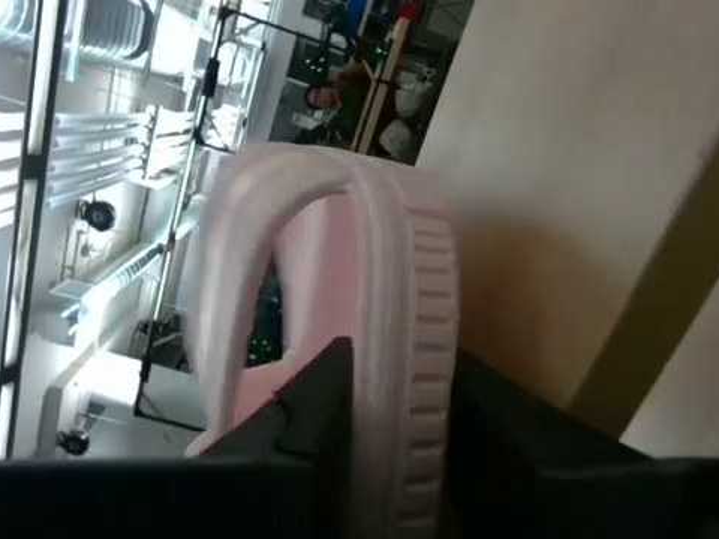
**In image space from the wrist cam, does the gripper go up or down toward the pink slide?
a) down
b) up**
b

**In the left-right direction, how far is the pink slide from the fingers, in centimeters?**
0.5 centimeters left.

